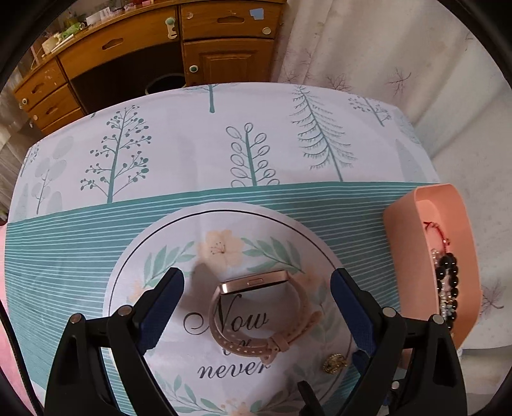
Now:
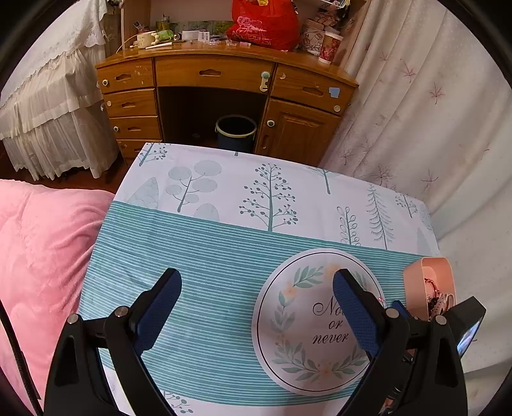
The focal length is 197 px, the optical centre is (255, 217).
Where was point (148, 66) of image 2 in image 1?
[55, 66]
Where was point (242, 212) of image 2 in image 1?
[82, 187]
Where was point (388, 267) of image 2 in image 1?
[349, 214]
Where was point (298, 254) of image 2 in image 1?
[148, 229]
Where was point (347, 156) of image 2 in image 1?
[290, 79]
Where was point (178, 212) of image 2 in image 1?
[36, 214]
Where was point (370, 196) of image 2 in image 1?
[298, 101]
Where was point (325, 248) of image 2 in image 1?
[197, 206]
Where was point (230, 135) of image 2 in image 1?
hidden
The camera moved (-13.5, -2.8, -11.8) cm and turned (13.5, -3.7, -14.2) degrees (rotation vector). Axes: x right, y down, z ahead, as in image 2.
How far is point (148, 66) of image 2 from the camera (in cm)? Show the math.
Match in image 1: (55, 66)
Lens distortion: too large to triangulate
Depth ~ 54.6 cm
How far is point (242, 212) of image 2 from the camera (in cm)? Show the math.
Match in image 1: (82, 187)
Lens distortion: too large to triangulate
Depth ~ 27.3 cm
